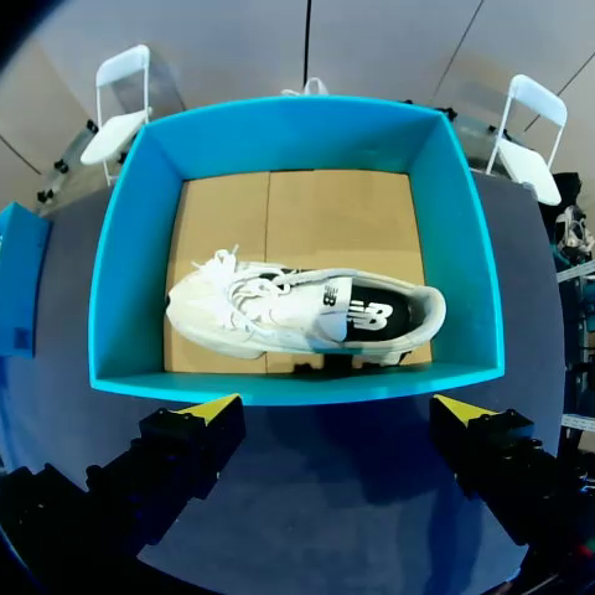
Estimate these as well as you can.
Seen from the camera, the white shoe located at (301,311) lies at a depth of 215 millimeters.
A gripper closing on the white shoe located at (301,311) needs an opening of about 74 millimeters.
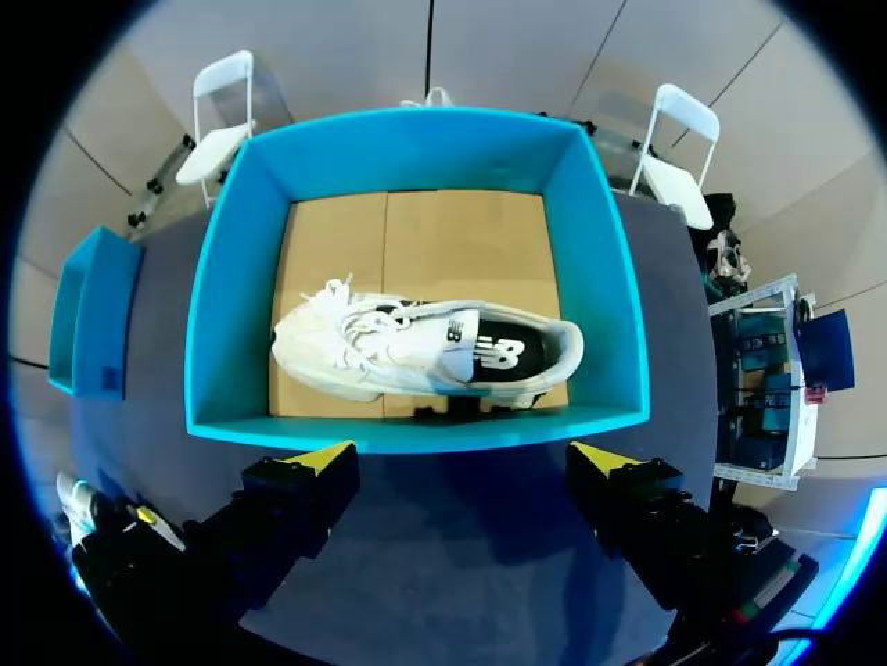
Seen from the camera, the white shoe located at (417,354) lies at a depth of 215 millimeters.
